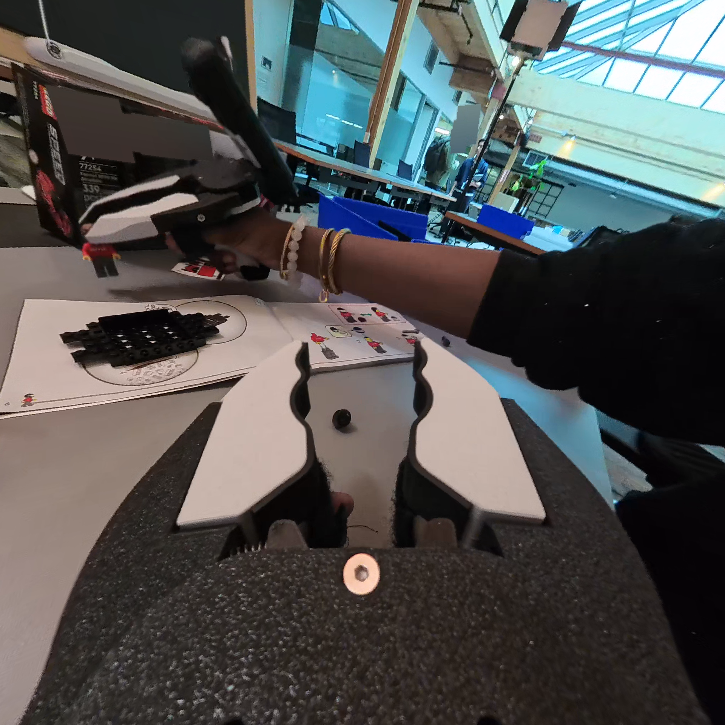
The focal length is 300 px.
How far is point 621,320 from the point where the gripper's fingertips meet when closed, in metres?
0.23

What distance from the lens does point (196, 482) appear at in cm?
6.9

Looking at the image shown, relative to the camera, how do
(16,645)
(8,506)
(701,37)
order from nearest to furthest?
(16,645), (8,506), (701,37)

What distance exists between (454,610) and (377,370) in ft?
0.86

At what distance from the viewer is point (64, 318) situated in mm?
233

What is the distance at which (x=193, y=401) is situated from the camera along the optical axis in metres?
0.21

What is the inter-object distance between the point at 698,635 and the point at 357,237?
364mm

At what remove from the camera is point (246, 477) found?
0.07m

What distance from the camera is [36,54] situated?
29.2 centimetres

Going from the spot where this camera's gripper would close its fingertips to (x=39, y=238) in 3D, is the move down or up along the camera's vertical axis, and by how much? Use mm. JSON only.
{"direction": "up", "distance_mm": 120}

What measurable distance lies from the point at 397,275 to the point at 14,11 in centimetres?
42.1

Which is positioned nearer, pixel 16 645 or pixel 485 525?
pixel 485 525

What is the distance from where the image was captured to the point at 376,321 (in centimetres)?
39.8

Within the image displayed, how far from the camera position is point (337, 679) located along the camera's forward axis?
0.130 ft

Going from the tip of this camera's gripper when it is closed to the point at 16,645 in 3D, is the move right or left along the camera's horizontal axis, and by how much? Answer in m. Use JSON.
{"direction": "left", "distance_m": 0.116}

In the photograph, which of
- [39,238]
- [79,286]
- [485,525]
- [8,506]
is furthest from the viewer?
[39,238]

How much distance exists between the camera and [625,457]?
16.74 inches

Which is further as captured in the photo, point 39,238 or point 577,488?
point 39,238

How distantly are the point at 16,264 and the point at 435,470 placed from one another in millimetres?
395

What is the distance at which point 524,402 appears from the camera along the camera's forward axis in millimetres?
351

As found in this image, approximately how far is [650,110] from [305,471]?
25.780 ft

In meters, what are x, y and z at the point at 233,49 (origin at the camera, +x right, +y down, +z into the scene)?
(-0.187, -0.455, 0.442)

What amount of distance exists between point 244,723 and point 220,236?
12.79 inches

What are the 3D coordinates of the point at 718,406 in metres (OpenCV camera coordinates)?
(0.248, 0.031, 0.212)

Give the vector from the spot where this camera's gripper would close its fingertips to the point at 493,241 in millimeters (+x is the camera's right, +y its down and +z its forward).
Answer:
(759, -691, 1614)

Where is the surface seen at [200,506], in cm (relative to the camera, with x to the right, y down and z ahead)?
(-3.4, 3.0, 6.4)

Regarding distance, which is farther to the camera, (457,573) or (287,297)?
(287,297)
